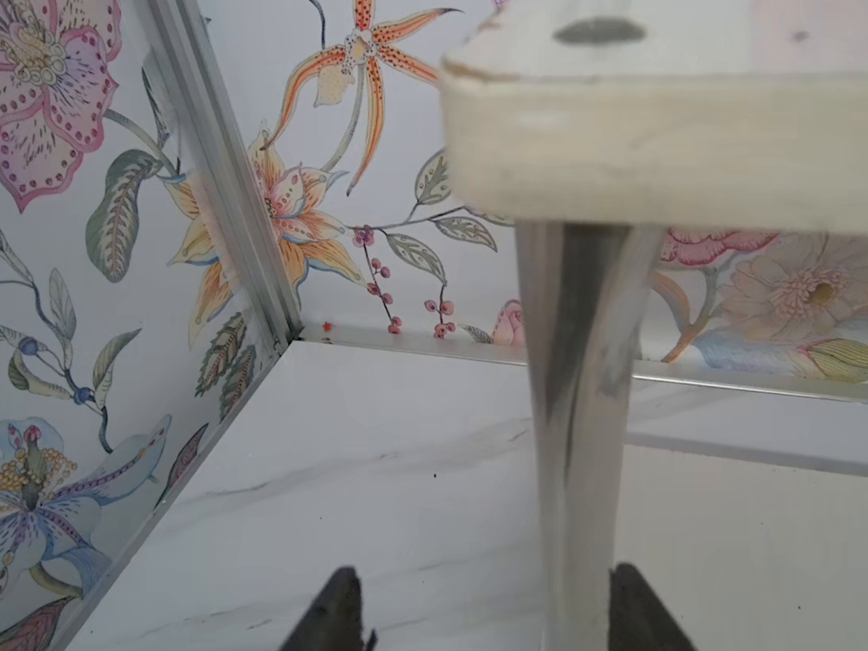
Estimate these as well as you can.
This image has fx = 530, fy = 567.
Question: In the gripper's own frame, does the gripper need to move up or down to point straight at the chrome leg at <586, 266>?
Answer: Move up.

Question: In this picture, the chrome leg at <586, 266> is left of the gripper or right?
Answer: Right, no doubt.

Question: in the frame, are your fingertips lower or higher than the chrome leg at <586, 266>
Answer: The fingertips are lower in the frame.

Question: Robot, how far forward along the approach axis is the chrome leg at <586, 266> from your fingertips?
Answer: 0.8 cm forward.

